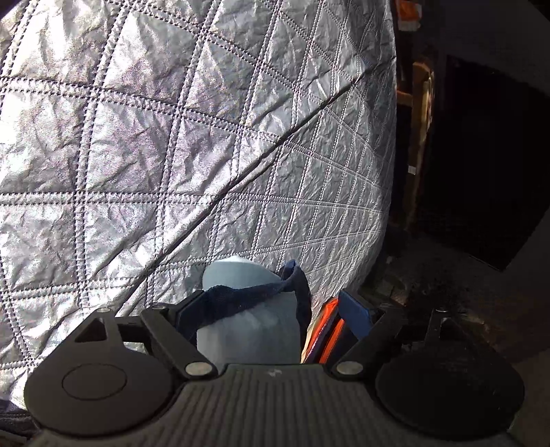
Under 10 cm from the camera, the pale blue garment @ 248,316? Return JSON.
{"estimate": false}
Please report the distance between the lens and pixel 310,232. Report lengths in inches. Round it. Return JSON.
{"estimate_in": 11}
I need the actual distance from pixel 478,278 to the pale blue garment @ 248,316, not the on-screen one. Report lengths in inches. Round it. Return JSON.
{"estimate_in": 81}
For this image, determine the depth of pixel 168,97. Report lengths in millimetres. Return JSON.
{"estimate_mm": 109}
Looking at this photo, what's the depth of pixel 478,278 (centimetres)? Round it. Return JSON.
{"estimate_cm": 144}
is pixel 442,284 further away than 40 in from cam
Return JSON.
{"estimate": true}
